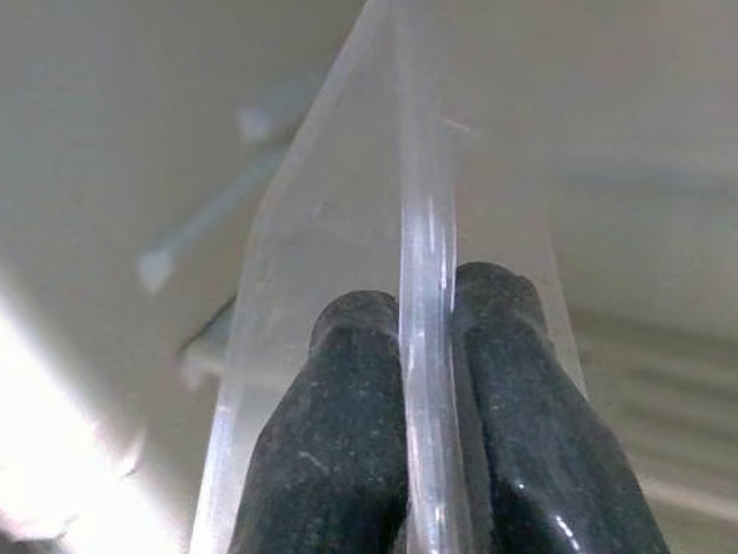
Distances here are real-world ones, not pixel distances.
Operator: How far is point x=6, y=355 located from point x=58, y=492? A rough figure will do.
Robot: approx. 6 centimeters
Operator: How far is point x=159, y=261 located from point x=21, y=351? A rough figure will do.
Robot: approx. 6 centimeters
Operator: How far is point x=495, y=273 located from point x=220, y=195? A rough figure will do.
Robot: approx. 19 centimeters
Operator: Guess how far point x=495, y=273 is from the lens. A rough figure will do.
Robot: approx. 8 centimeters
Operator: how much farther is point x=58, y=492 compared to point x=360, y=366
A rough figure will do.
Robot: approx. 15 centimeters
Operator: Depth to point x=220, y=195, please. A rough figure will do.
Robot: approx. 25 centimeters
